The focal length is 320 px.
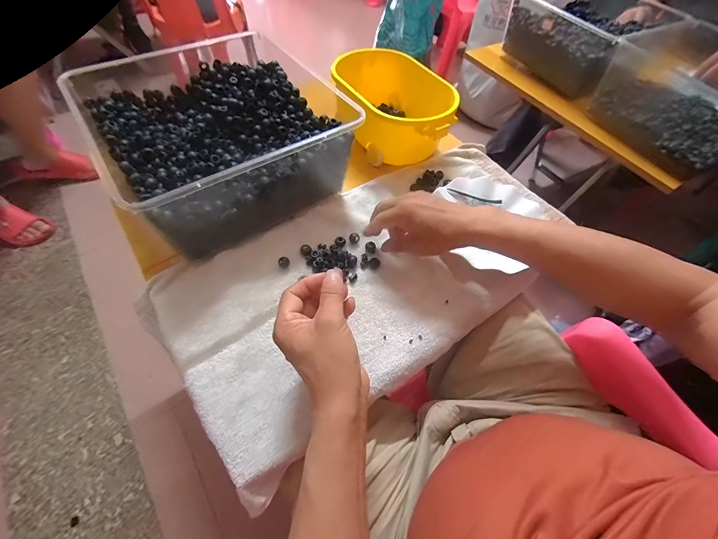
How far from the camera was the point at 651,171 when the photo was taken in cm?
64.3

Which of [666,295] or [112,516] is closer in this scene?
[666,295]

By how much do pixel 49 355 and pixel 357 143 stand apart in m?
0.96

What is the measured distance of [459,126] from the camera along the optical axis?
1608mm

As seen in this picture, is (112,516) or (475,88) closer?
(112,516)

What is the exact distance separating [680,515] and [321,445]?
0.24 m

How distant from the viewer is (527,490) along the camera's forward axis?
261 mm

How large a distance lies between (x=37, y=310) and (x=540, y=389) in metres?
1.26

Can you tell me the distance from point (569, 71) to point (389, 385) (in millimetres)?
891

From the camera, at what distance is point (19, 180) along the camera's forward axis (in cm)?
109.9

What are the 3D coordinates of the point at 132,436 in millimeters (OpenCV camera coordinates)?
(-531, 391, 747)

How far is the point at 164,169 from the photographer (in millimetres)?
407

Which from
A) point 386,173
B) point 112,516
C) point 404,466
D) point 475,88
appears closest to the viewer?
point 404,466

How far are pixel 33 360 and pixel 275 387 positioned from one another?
0.89 metres

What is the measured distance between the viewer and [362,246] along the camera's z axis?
0.47 meters

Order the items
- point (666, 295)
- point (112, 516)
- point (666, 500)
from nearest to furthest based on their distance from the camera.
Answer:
point (666, 500) < point (666, 295) < point (112, 516)

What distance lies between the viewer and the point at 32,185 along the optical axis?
112.6 cm

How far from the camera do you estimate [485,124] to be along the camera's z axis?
1.57 meters

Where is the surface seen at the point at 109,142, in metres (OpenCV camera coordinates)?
(-0.316, -0.161, 0.403)

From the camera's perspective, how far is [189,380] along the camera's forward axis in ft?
1.17

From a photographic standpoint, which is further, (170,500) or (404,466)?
(170,500)

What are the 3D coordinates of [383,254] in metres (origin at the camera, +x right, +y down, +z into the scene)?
(0.035, -0.021, 0.459)

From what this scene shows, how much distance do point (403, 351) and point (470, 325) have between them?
10.0 centimetres
